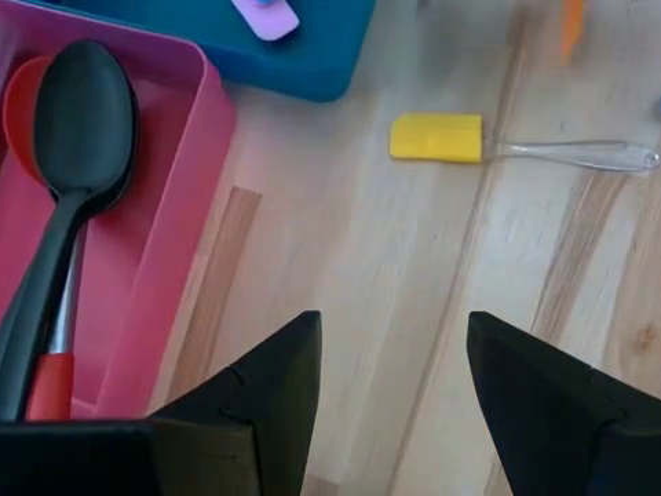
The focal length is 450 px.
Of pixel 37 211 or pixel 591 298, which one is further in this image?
pixel 37 211

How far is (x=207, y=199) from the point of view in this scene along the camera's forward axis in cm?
31.1

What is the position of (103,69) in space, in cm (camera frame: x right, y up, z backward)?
(-14.4, 11.4, -29.2)

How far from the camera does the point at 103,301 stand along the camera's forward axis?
328 mm

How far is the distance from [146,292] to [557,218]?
0.259m

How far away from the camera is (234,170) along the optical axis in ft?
1.048

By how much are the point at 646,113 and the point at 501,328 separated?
0.878 ft

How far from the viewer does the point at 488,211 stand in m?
0.287

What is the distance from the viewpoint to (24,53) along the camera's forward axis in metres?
0.336

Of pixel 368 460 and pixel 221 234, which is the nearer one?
pixel 368 460

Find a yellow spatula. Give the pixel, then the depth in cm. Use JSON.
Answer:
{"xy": [435, 138], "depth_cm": 29.0}

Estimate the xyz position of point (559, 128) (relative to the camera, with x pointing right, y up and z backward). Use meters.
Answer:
(0.150, 0.078, -0.283)

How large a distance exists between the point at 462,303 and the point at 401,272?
4.4 centimetres

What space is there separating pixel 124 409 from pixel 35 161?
0.173m

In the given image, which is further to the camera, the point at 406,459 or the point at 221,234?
the point at 221,234

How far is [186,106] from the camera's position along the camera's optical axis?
32.7cm

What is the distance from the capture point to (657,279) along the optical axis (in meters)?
0.265

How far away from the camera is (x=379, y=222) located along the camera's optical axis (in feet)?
0.980
